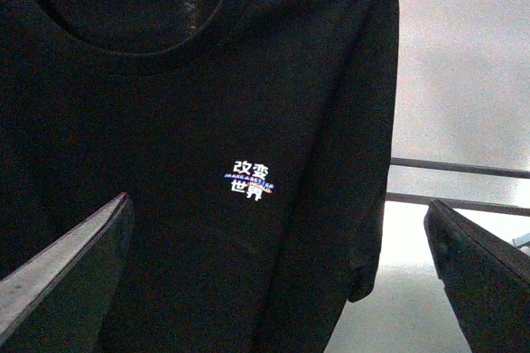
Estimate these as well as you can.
From where the picture was taken, the T-shirt @ (181, 100) is about 26.7 cm away.
